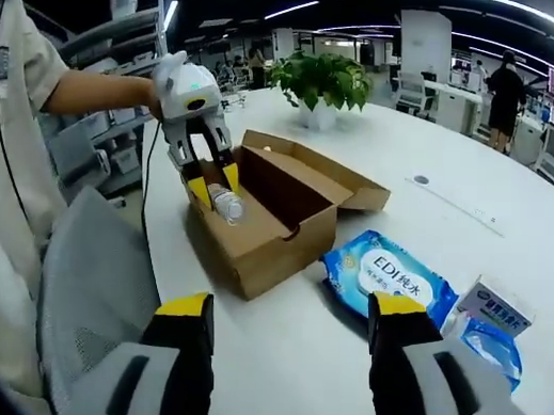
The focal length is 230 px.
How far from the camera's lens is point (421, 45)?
10.987 feet

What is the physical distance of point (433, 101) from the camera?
2.39 metres

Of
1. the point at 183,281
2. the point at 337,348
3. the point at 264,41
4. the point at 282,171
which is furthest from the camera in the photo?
the point at 264,41

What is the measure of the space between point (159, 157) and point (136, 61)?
10.557 feet

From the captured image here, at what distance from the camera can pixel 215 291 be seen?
0.30 meters

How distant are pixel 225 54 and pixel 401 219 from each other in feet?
22.75

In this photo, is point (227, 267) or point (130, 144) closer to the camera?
point (227, 267)

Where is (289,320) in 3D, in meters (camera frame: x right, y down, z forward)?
(0.015, 0.145, 0.261)

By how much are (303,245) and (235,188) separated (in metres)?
0.12

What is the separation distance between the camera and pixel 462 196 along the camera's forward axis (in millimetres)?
402

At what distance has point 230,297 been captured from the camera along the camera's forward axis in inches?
11.69

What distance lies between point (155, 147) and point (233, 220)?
0.83 meters

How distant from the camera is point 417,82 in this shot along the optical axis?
2.36m

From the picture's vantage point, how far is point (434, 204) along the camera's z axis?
1.299 feet

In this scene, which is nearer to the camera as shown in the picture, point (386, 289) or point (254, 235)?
point (386, 289)

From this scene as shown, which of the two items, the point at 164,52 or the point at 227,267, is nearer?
the point at 227,267

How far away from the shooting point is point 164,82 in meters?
0.20

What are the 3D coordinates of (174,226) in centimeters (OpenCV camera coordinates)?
(-21.2, 4.1, 43.0)

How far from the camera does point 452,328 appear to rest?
0.17 metres

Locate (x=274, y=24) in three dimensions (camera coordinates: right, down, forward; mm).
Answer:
(-156, -5384, 4996)

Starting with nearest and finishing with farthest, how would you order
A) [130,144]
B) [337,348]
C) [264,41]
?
[337,348]
[130,144]
[264,41]

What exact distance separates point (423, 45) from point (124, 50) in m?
6.06

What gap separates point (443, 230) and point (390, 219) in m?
0.11
